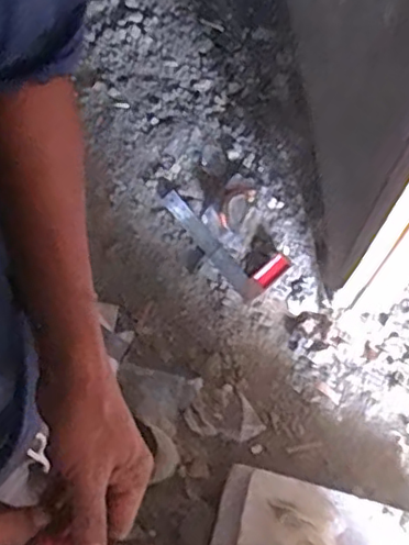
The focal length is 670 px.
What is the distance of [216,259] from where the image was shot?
1407mm

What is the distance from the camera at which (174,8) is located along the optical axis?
162.2 cm

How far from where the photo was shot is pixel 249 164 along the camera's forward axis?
1.45 metres

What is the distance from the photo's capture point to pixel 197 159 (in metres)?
1.46

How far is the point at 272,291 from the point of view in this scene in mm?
1369

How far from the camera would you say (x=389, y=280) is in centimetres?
131.0

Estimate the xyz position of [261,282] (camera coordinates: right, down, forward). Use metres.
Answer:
(0.117, 0.021, 1.373)

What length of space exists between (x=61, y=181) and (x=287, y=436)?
0.96 metres

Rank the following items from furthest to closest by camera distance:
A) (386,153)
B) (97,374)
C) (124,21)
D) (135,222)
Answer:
(124,21) > (135,222) > (386,153) > (97,374)

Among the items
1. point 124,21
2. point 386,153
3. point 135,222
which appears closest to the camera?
point 386,153

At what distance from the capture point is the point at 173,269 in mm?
1425

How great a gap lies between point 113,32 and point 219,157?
16.92 inches

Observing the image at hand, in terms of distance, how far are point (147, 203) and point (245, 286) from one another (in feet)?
0.94

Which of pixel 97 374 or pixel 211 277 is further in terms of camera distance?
pixel 211 277

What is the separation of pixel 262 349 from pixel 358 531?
397 mm

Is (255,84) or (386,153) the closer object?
(386,153)

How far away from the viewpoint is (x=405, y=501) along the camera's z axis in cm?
124.7

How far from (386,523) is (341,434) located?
21.5 cm

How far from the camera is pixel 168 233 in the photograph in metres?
1.44

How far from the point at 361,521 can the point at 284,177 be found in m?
0.69

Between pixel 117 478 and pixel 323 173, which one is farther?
pixel 323 173

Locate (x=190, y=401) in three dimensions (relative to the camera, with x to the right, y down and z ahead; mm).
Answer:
(-27, 256, 1343)

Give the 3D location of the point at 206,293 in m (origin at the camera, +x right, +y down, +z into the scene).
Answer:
(0.004, 0.044, 1.400)
